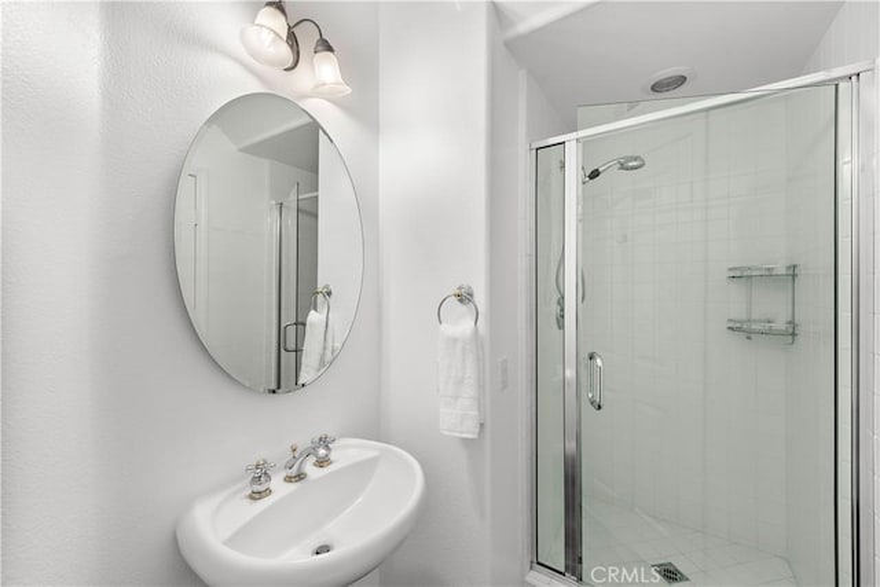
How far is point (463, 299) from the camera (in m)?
1.355
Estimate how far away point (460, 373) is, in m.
1.301
